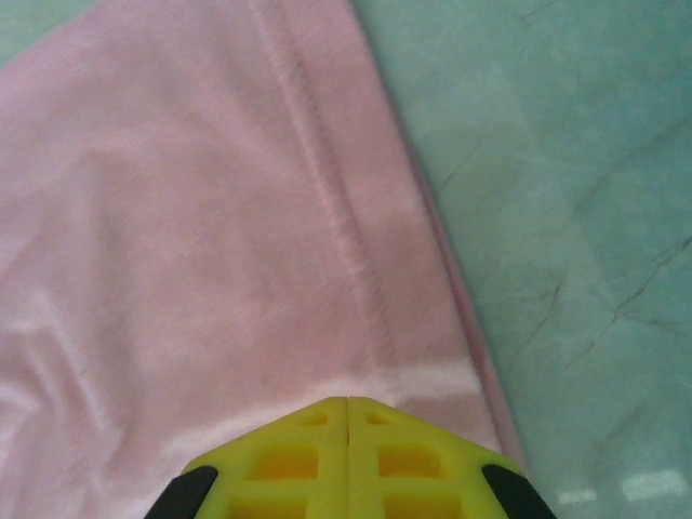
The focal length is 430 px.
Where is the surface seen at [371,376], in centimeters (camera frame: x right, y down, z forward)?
(0.8, 3.0, 11.0)

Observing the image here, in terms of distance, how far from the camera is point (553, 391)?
0.326 feet

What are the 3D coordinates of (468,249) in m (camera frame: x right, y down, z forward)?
(0.029, -0.003, 0.098)

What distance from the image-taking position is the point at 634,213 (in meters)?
0.088

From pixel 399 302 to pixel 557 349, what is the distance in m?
0.038

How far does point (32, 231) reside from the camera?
0.418 feet

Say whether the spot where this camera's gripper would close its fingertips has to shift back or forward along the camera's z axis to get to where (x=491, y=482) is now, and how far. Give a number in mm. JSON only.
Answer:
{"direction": "back", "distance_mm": 34}

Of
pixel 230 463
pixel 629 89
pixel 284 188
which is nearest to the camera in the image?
pixel 230 463

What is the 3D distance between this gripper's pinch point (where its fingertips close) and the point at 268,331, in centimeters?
3.4

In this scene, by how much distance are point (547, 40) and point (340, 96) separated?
0.045 metres

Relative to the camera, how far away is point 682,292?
0.089 m

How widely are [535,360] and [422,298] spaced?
3.0 centimetres

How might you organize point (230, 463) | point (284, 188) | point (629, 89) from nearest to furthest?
point (230, 463), point (629, 89), point (284, 188)

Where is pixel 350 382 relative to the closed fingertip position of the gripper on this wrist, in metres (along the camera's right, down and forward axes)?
(0.001, -0.003, 0.018)

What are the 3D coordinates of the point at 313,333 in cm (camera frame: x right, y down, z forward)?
(-0.7, 1.9, 11.1)

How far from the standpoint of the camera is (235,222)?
11.1 cm

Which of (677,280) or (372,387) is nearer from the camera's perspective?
(677,280)

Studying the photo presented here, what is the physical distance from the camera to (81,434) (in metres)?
0.138

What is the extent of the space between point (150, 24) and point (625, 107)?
0.111m

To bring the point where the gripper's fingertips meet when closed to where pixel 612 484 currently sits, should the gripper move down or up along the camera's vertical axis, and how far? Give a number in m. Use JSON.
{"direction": "down", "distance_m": 0.018}

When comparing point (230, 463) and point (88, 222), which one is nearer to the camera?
point (230, 463)

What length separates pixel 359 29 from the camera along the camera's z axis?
0.094 metres

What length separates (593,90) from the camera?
86 millimetres

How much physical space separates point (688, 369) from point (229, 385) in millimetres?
112

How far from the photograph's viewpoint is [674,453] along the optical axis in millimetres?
95

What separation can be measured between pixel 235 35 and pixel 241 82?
11 millimetres
